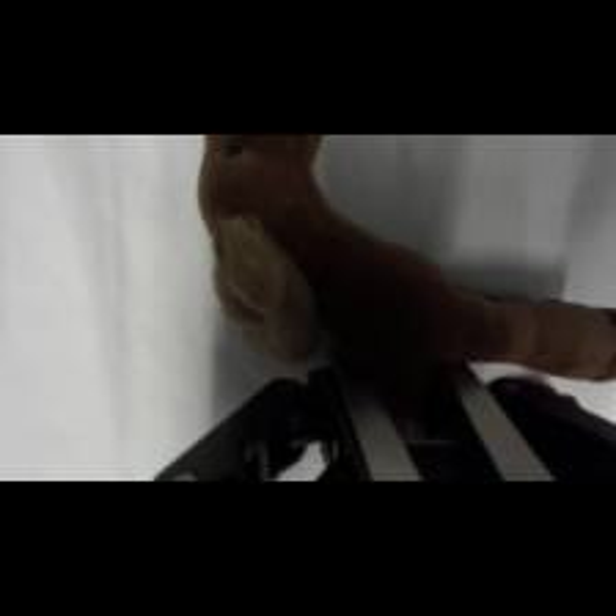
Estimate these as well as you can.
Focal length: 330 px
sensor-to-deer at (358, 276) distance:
4.8 inches.
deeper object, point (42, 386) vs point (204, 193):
Point (42, 386).
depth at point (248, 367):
6.8 inches.
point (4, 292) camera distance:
6.3 inches.
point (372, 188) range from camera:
6.1 inches.
